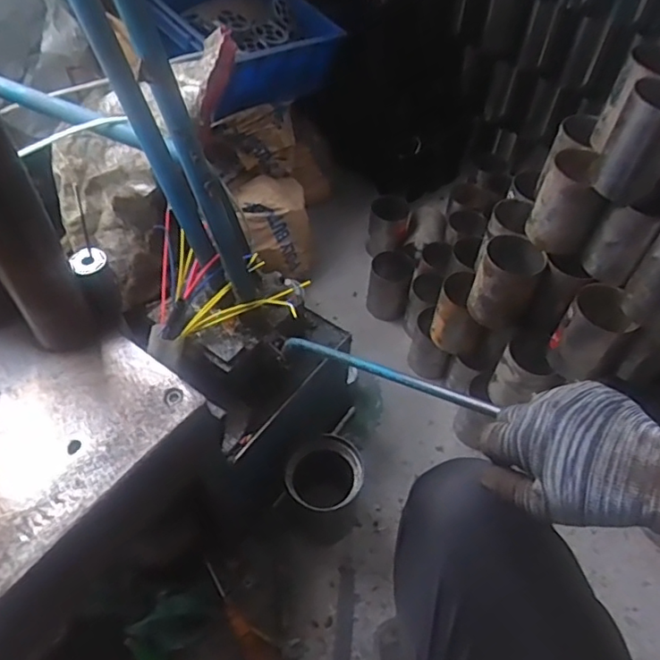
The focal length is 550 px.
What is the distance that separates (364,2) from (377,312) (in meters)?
0.704

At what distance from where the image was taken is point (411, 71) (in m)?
1.324

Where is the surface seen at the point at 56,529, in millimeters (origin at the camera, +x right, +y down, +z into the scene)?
(-245, 179, 517)

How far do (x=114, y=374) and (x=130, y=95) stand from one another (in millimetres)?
292

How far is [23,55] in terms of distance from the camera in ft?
3.314

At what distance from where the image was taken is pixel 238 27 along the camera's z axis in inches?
44.05

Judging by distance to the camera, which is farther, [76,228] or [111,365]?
[76,228]

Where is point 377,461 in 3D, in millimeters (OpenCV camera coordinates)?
(90, 244, 1035)

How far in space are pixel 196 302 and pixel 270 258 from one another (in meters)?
0.429

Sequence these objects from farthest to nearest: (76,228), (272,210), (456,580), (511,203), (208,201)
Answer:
(272,210) → (511,203) → (76,228) → (208,201) → (456,580)

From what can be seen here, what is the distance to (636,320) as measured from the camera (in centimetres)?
74.6

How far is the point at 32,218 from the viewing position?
0.519m

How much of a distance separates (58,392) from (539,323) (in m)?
0.677

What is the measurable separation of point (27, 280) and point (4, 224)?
0.066 m

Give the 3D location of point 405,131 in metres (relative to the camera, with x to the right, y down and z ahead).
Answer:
(0.193, -0.504, 1.391)

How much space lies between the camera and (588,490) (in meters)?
0.368

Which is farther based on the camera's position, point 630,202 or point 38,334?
point 630,202

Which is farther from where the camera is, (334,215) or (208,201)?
(334,215)

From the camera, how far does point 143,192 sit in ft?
2.535

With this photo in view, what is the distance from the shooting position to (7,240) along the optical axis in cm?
51.1

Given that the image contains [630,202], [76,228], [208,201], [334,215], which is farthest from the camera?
[334,215]

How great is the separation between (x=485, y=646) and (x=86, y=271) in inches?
21.06

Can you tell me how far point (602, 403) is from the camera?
0.394m
